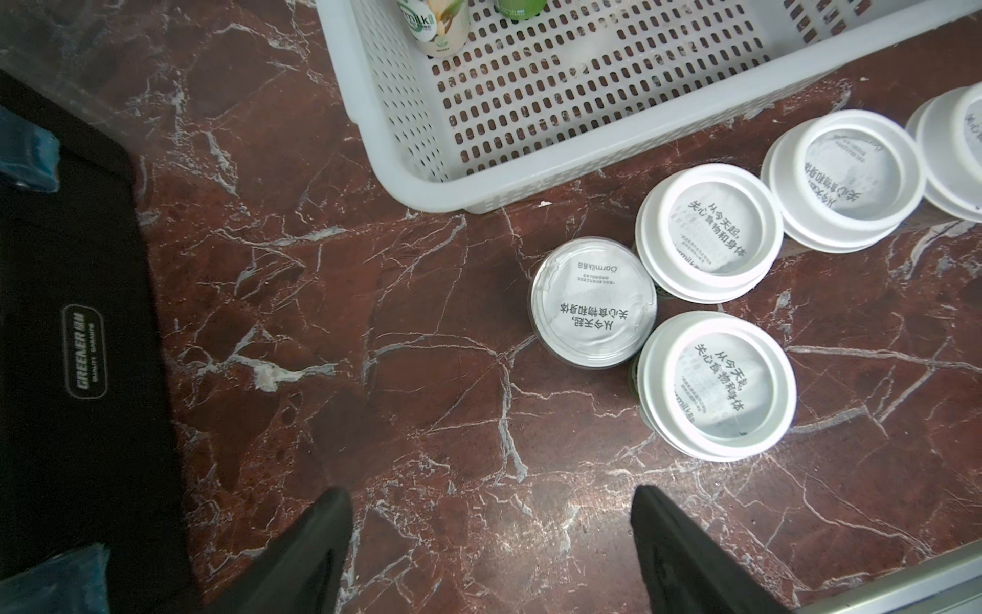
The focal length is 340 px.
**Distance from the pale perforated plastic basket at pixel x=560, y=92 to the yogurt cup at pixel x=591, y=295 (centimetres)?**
My estimate is 17.3 centimetres.

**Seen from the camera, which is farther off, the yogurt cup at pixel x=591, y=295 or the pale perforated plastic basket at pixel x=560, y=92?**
The pale perforated plastic basket is further.

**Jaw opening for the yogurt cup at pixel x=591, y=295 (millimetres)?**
The yogurt cup at pixel x=591, y=295: about 70 millimetres.

